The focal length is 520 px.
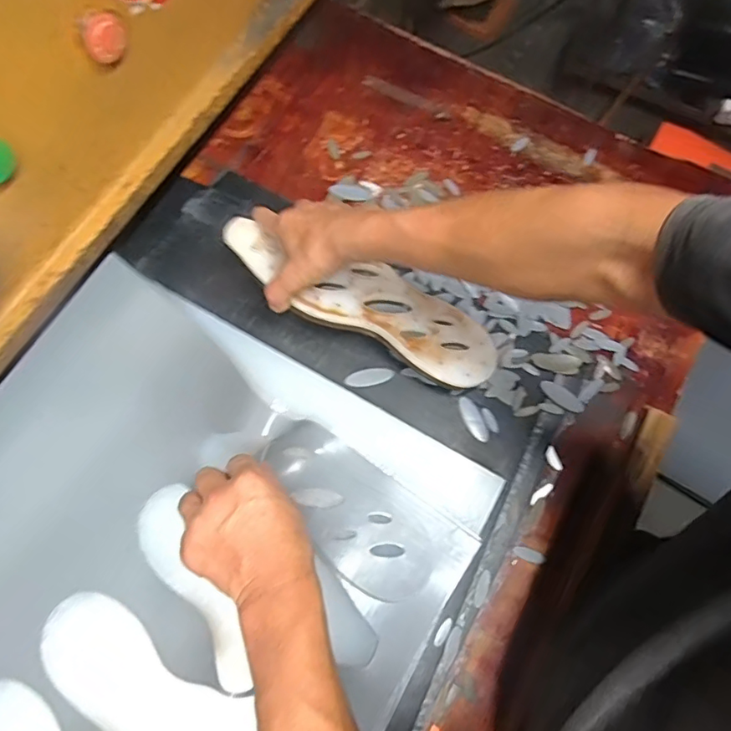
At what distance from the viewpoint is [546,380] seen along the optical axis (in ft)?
1.962

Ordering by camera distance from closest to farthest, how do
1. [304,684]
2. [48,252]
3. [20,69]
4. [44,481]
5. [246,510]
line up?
[304,684]
[246,510]
[20,69]
[48,252]
[44,481]

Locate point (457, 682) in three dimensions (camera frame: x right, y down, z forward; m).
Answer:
(0.091, 0.311, 0.513)

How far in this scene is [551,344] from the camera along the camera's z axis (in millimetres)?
612

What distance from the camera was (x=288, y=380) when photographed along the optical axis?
565 mm

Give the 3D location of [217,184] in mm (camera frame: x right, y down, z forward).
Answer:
(-191, -235, 677)

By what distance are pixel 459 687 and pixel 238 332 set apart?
1.409ft

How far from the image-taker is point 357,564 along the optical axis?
0.512m

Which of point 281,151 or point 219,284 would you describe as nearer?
point 219,284

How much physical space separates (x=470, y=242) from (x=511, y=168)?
0.364m

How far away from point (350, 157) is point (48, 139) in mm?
358

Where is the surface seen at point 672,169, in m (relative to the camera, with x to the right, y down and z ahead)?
(0.415, -0.265, 0.704)

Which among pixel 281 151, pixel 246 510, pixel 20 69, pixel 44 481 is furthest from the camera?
pixel 281 151

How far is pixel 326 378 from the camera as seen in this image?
1.861 feet

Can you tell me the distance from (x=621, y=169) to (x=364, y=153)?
0.342m

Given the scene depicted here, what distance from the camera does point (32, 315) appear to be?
52.6 centimetres

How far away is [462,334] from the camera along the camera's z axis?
586 millimetres

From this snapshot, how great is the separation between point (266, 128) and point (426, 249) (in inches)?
16.24

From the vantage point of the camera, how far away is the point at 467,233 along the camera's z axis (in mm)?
396

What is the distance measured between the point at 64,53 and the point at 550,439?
60.0 cm

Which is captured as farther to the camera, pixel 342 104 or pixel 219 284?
pixel 342 104

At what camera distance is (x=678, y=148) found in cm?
170.8

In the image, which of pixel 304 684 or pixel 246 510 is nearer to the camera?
pixel 304 684
